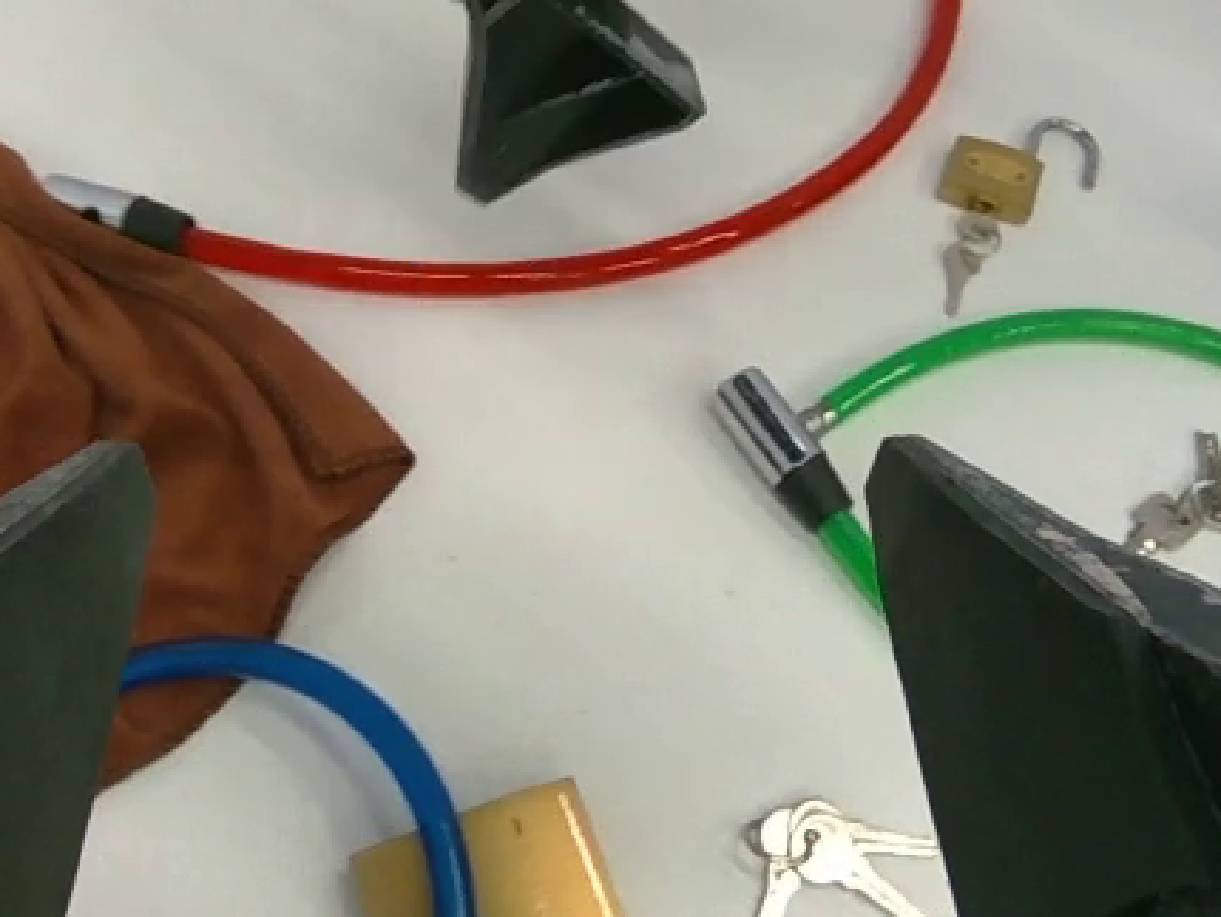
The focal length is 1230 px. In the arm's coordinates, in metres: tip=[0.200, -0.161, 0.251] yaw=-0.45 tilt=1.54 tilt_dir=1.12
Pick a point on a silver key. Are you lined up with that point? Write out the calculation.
Silver key: pixel (981, 234)
Spot straight below the gripper: (521, 894)
Error right in the picture ≈ 0.185 m
Error up in the picture ≈ 0.245 m
Picture right, in the arm's axes = (cos(yaw), sin(yaw)) = (cos(-0.45), sin(-0.45)) = (0.900, -0.435)
Picture up, in the arm's axes = (-sin(yaw), cos(yaw)) = (0.435, 0.900)
Move = error right * picture right + error up * picture up = 0.185 * (0.900, -0.435) + 0.245 * (0.435, 0.900) = (0.273, 0.140) m
New position = tip + move = (0.200, -0.161) + (0.273, 0.140) = (0.473, -0.021) m
Distance to move = sqrt(0.273^2 + 0.140^2) = 0.307 m
Lined up (within 0.02 m)? 0.307 >= 0.02, so no
